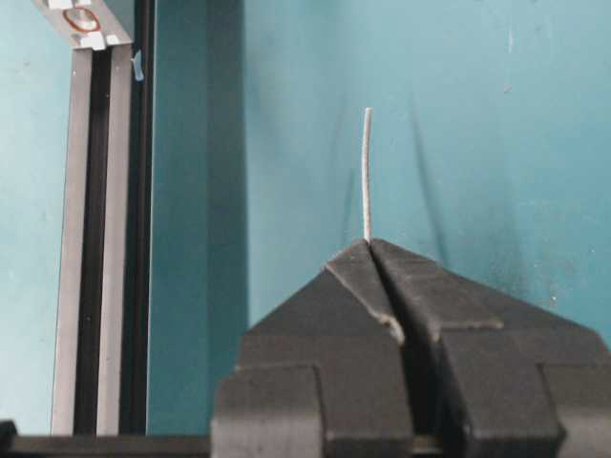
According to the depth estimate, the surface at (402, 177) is 209 millimeters from the camera.
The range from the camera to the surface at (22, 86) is 235 millimeters.
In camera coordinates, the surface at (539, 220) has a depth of 200 millimeters.
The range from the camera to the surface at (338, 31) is 226 millimeters.
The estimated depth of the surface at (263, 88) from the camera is 224 millimeters.
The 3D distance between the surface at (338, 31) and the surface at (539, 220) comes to 98 millimeters.
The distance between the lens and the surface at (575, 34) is 214 millimeters.
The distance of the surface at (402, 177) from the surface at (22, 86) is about 147 millimeters.
